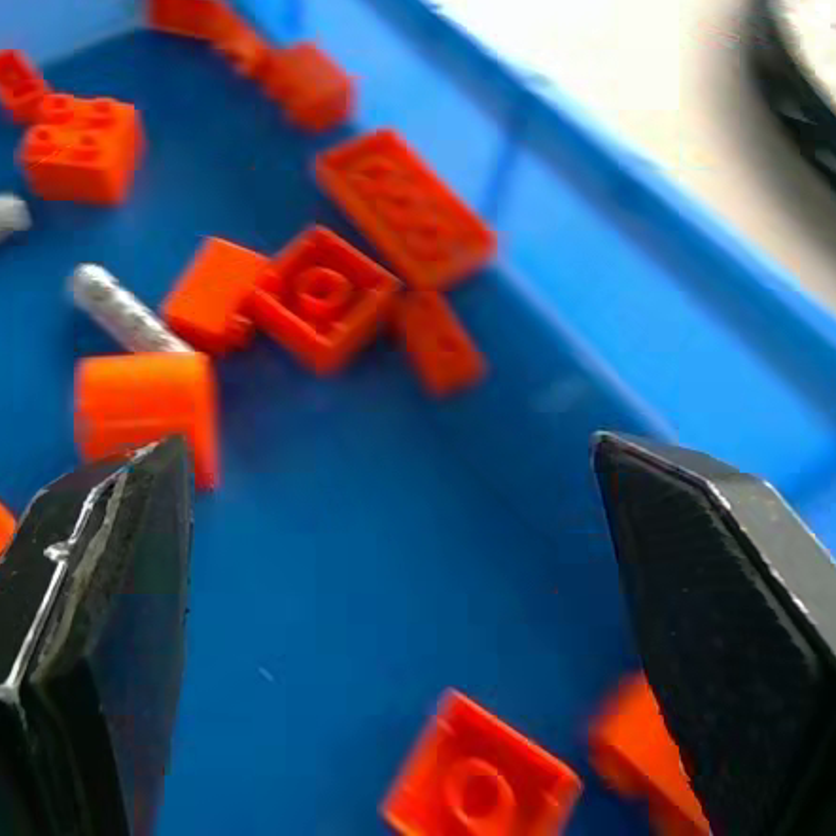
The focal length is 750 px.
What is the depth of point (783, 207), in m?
0.250
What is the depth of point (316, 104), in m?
0.257
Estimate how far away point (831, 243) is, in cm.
24.2
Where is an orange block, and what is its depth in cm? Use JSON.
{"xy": [137, 400], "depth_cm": 18.3}
